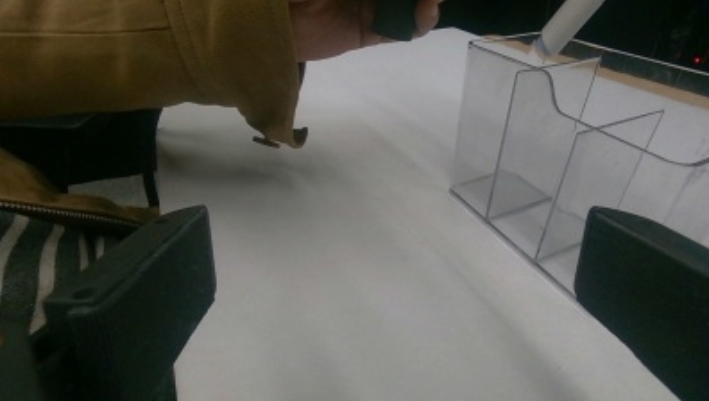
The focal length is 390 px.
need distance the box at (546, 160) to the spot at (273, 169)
0.193 m
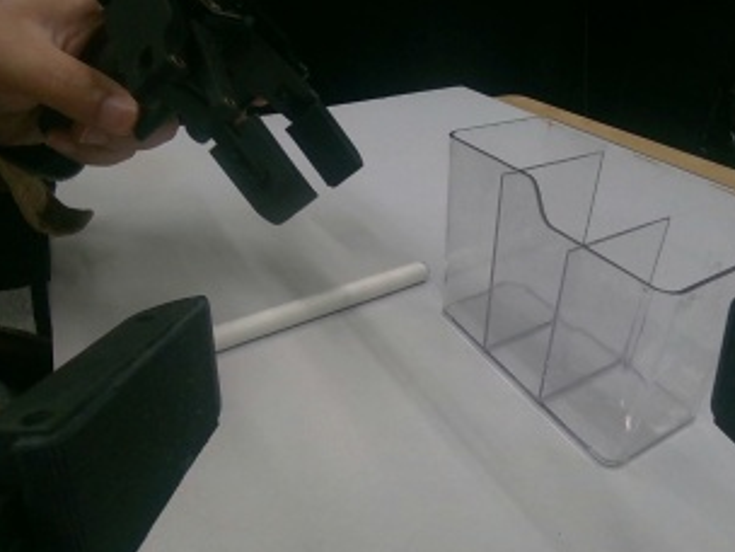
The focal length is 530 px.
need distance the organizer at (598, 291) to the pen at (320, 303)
0.153 m
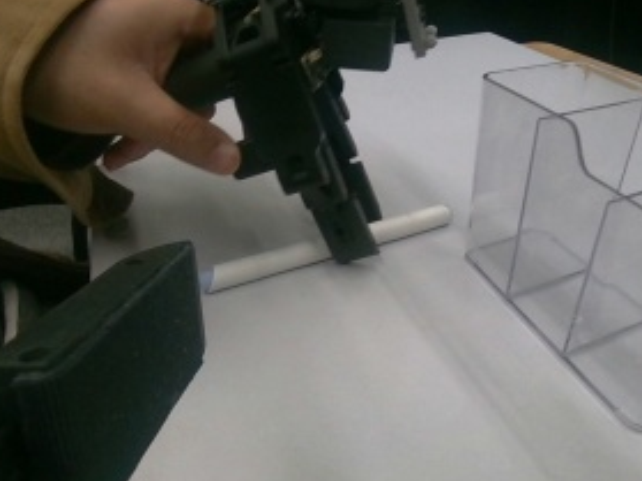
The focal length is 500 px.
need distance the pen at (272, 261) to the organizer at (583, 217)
0.151 m
